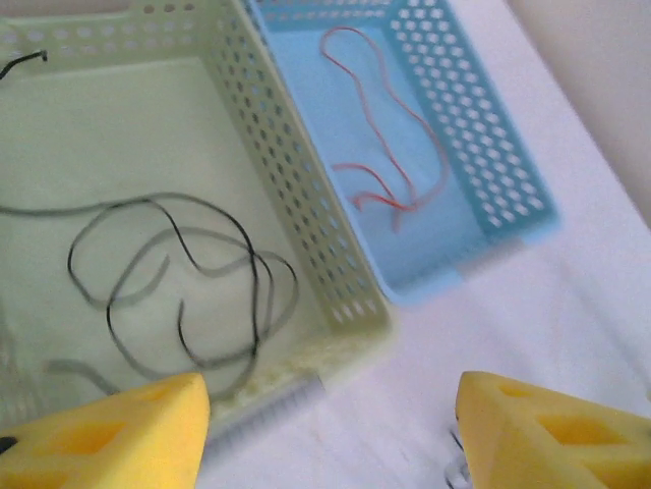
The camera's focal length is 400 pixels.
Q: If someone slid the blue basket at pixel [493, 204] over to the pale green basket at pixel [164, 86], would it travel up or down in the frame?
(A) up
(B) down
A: A
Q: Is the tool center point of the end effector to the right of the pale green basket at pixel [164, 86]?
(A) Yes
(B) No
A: A
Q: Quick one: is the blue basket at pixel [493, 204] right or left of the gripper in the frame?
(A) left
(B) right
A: B
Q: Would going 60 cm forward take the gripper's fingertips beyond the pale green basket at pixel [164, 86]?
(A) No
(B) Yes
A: B
